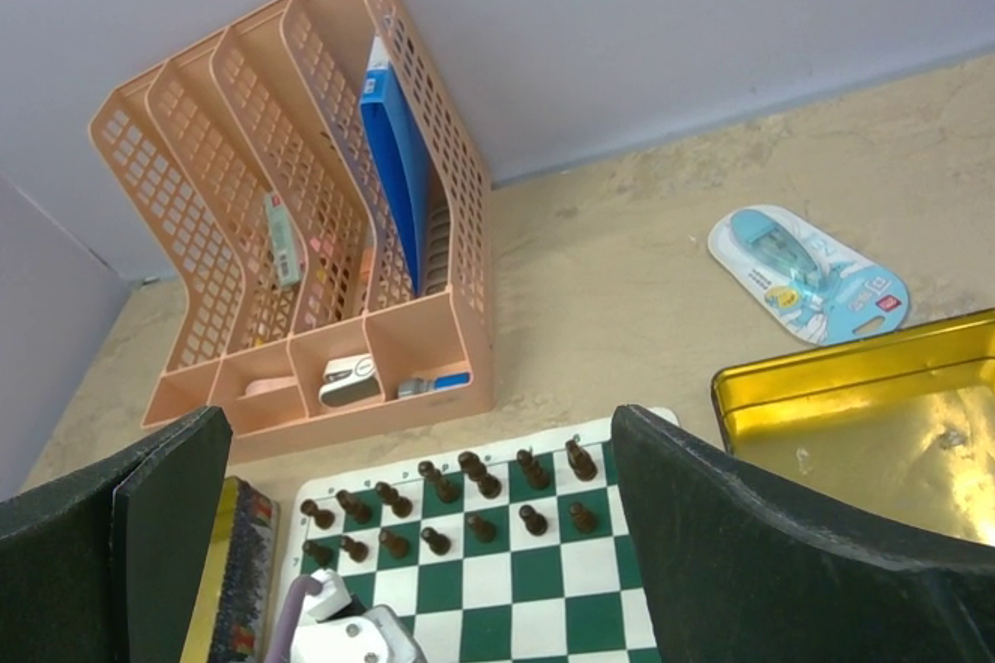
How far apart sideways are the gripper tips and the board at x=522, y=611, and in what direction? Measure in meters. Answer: 0.066 right
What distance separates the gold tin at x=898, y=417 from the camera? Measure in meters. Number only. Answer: 0.400
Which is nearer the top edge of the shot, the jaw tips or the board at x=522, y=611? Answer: the jaw tips
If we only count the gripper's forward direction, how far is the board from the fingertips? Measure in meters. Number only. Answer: 0.055
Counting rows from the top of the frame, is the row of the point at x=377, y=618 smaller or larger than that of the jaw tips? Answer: larger
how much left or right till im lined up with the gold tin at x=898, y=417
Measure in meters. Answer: 0.295 right
